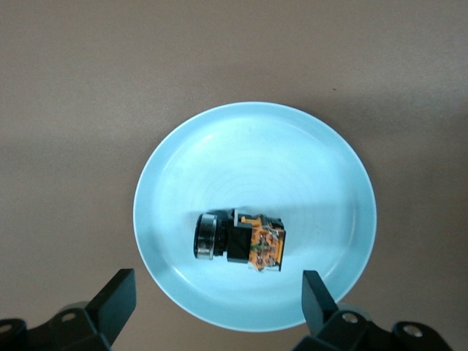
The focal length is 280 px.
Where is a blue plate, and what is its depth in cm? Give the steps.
Pixel: (219, 154)
Endpoints: (153, 278), (355, 154)
Size in the image = sqrt((355 - 153)**2 + (278 - 154)**2) = 237 px
Real size ~ 18.8 cm
Distance from the camera = focal length * real size / size in the image = 280 * 18.8 / 237 = 22.2 cm
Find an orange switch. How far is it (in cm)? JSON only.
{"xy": [240, 243], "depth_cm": 20.9}
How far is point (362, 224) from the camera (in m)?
0.219
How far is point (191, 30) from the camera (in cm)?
21.1
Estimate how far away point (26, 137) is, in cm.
23.7
